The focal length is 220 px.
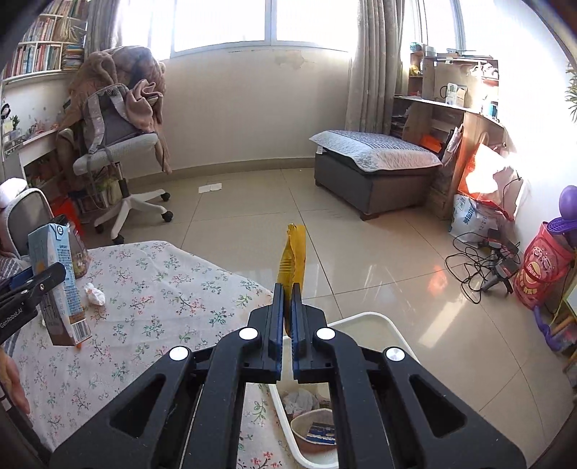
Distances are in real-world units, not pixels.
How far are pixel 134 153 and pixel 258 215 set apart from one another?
72.6 centimetres

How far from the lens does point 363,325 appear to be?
351 mm

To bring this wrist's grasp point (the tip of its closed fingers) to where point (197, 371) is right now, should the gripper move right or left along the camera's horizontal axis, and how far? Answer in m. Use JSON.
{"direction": "left", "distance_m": 0.034}

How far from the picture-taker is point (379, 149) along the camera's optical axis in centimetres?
93.3

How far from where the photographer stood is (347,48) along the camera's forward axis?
1273 mm

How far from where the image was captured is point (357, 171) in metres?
1.052

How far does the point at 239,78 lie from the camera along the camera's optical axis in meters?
1.339

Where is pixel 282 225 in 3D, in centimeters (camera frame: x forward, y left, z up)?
(107.4, 2.9, 4.9)

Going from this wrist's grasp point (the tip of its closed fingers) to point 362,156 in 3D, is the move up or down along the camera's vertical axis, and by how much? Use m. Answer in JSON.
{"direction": "up", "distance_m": 0.395}

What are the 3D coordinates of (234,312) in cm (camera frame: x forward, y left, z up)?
(34.4, 8.9, -12.6)

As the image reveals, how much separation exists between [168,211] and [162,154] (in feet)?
1.278

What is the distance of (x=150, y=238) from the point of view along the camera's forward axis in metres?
0.987

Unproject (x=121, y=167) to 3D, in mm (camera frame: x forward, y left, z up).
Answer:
(970, 964, 391)

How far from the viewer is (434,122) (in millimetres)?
1307

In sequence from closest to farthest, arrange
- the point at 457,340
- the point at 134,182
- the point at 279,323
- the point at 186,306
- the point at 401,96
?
the point at 279,323, the point at 186,306, the point at 457,340, the point at 401,96, the point at 134,182

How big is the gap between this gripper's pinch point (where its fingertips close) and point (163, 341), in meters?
0.291

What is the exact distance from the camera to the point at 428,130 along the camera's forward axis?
1.375 m

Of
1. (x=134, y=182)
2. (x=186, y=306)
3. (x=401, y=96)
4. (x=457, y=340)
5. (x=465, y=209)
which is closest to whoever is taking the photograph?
(x=186, y=306)

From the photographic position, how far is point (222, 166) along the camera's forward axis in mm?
1701

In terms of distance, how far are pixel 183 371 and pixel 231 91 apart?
1.799 meters

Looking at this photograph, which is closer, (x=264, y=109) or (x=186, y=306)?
(x=186, y=306)

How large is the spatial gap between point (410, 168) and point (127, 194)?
1572mm

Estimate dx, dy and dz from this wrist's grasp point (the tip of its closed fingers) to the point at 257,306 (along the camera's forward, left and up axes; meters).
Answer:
(0.263, 0.059, -0.092)

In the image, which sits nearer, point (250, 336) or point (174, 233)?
point (250, 336)

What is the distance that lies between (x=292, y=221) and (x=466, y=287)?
2.898ft

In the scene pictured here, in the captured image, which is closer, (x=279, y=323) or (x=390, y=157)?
(x=279, y=323)

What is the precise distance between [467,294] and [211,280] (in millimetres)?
917
